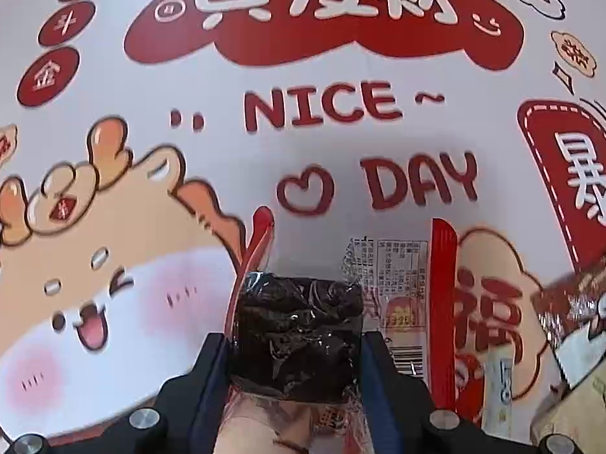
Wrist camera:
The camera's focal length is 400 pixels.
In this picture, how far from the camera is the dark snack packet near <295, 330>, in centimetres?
11.0 cm
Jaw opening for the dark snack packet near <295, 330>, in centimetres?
3.6 cm
